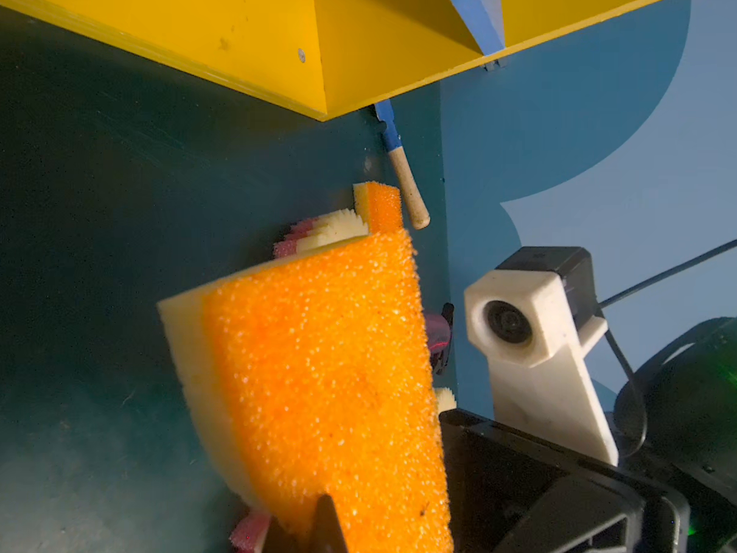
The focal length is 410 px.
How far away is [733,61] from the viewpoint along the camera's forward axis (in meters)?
0.610

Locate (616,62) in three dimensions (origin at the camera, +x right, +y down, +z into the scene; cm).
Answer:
(33.7, -27.9, 65.1)

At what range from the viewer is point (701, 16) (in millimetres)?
620

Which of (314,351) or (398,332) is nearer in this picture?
(314,351)

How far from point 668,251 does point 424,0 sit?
524 mm

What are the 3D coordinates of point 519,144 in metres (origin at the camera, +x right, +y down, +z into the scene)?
(0.225, -0.191, 0.694)

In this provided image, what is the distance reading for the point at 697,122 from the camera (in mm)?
625

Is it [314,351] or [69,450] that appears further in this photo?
[69,450]

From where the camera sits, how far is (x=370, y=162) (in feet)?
1.419

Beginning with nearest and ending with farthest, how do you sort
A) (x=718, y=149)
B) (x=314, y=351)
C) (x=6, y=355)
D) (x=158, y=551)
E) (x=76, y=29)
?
(x=314, y=351) → (x=6, y=355) → (x=76, y=29) → (x=158, y=551) → (x=718, y=149)

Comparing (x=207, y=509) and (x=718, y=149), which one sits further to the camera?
(x=718, y=149)

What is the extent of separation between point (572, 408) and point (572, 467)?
0.022 m

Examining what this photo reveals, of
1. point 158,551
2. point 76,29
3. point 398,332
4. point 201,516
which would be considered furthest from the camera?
point 201,516

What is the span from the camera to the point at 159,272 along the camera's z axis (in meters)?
0.191

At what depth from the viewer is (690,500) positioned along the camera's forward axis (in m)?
0.209

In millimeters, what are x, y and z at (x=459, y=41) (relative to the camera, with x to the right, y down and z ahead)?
(56, -144, 286)

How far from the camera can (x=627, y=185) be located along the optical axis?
0.651 m

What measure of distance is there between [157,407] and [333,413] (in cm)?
14.0

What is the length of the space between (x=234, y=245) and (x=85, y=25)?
0.124 metres

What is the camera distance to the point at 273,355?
0.262 ft

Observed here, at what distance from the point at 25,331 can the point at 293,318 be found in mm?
125

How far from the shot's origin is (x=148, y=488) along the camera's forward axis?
17.8 cm

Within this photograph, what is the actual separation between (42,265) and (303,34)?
244 mm
